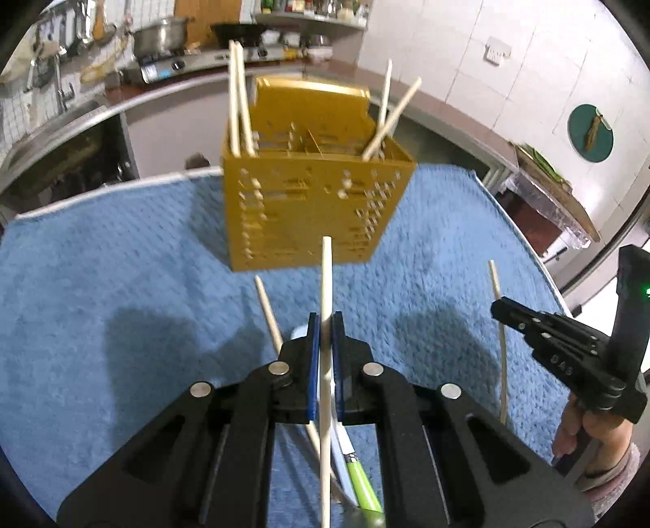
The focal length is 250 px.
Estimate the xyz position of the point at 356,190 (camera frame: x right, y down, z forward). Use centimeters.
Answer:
(2.5, -5.4, 19.2)

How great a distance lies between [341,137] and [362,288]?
0.515ft

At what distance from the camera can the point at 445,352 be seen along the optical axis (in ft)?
0.766

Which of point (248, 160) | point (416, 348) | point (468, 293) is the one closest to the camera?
point (248, 160)

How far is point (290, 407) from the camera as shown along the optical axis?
6.3 cm

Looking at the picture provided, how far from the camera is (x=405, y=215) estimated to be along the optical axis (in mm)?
357

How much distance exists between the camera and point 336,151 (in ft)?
0.791

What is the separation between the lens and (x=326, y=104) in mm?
195

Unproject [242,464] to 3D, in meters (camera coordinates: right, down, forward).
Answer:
(-0.017, 0.044, 0.038)

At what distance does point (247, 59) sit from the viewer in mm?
801

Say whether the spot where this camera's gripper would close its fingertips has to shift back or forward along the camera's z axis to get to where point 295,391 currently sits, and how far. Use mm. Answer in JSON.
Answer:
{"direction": "back", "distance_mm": 62}

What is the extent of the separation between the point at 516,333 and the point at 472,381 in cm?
12.4

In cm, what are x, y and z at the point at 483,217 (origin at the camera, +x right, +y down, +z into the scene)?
(31.6, -8.4, 42.4)

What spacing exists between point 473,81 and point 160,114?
159.0 cm

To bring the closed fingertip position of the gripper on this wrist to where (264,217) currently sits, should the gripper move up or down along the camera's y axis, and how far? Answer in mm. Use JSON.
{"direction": "up", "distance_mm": 67}

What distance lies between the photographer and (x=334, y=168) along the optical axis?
16.9 centimetres

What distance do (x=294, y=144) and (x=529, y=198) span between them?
3.715 ft

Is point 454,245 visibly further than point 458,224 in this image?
No

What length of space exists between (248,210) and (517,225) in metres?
1.345

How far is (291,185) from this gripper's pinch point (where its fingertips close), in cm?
9.9

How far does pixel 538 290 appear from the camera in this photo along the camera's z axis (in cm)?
33.5

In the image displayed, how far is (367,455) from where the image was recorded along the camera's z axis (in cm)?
16.0

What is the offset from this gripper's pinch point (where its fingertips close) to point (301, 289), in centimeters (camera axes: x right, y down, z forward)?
(-2.2, -0.5, 11.6)

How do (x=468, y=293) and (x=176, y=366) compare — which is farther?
(x=468, y=293)

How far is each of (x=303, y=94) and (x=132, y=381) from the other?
290mm

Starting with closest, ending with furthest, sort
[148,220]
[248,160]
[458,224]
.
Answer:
[248,160] < [148,220] < [458,224]
